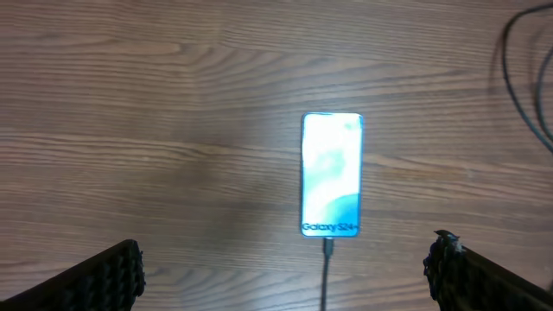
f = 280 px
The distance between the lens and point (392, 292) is 37.5 centimeters.
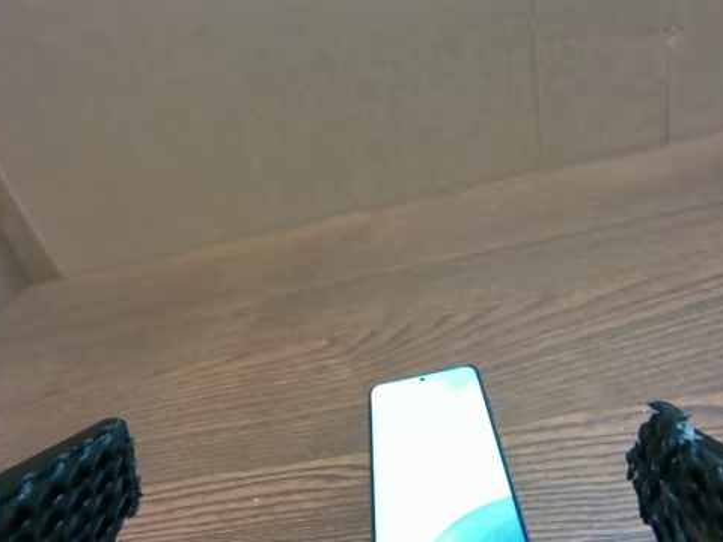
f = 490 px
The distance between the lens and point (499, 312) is 38.1 centimeters.
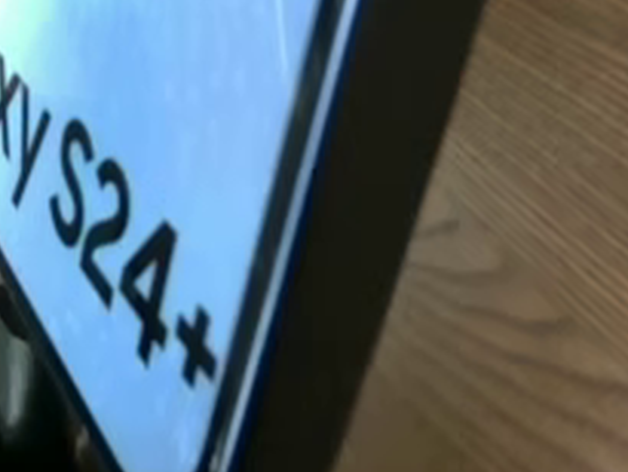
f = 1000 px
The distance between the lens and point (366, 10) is 4.8 centimeters.
